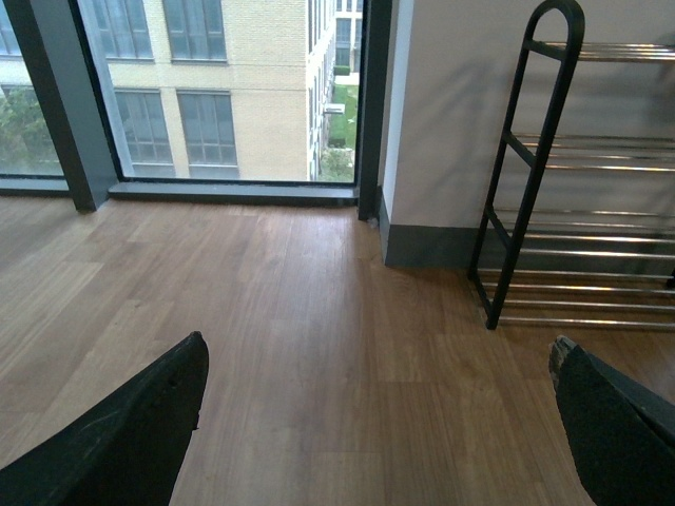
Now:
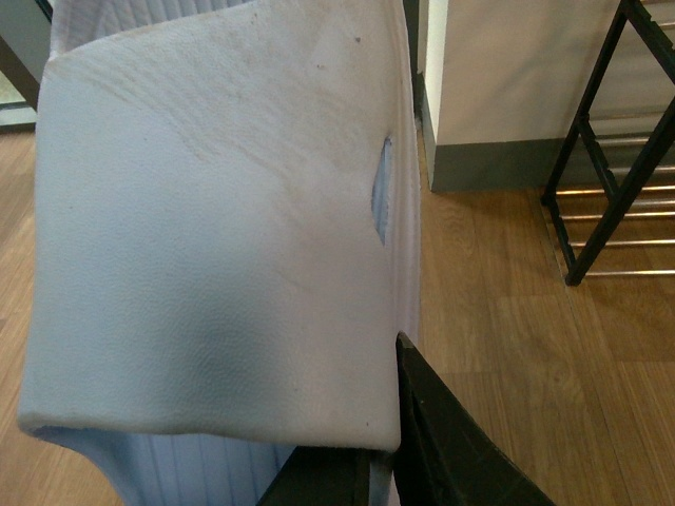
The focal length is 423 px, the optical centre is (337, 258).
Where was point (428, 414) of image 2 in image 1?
on the gripper
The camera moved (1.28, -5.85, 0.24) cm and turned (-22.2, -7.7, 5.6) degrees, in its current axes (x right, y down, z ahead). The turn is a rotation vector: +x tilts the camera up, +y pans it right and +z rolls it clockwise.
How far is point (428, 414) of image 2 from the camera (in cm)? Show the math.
In image 1: it moves with the camera, so can't triangulate
Depth by eye ≈ 6.9 cm
